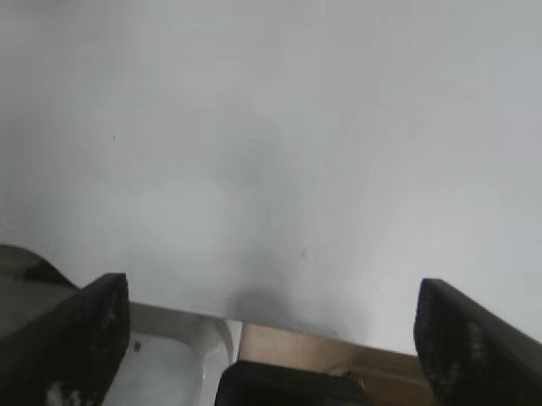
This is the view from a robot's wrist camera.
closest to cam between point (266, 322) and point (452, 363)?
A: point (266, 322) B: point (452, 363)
B
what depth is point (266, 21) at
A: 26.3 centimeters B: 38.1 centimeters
A
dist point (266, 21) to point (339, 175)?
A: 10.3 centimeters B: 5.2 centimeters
A
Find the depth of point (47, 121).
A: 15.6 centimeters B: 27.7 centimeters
B
